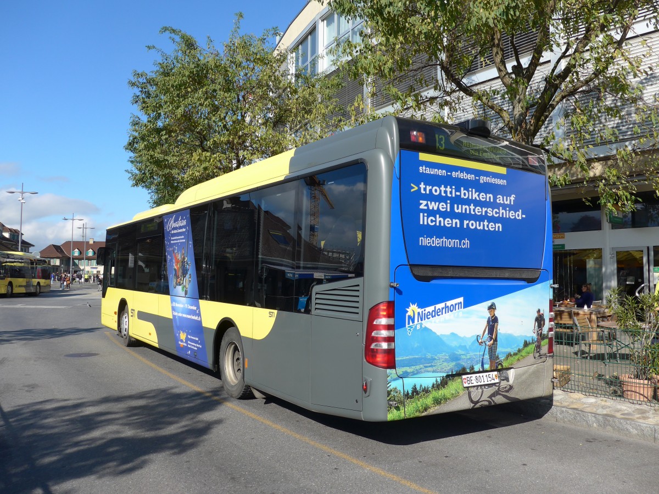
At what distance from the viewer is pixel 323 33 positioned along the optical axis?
86.6ft

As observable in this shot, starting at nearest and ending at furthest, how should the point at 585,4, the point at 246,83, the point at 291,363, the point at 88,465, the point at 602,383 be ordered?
the point at 88,465 → the point at 291,363 → the point at 602,383 → the point at 585,4 → the point at 246,83

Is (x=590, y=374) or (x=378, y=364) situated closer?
(x=378, y=364)

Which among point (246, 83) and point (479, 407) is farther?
point (246, 83)

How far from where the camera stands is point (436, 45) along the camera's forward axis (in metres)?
9.45

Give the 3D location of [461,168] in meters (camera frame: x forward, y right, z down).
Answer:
(5.70, 1.35, -0.80)

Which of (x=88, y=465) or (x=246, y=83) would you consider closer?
(x=88, y=465)

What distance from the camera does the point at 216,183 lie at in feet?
28.2

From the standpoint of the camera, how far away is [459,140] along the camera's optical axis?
18.9 feet

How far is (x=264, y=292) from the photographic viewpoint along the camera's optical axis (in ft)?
22.0

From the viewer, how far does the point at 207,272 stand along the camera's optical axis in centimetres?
837

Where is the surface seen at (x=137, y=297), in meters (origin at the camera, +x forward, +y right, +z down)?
(11.78, -4.05, 1.07)

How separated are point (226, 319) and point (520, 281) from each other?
389 cm

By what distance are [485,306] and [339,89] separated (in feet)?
52.5

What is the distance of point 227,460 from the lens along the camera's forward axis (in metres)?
5.08

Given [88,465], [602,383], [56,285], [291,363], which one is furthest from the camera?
[56,285]

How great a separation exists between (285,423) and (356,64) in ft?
22.9

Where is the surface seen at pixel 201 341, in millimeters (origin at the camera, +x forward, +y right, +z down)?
(8438, -1939, 1424)

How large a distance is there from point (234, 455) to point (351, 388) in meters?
1.26

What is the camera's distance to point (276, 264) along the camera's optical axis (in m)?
6.49

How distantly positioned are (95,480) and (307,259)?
2787mm

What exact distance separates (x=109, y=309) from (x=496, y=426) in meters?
10.5

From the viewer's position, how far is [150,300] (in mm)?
10953
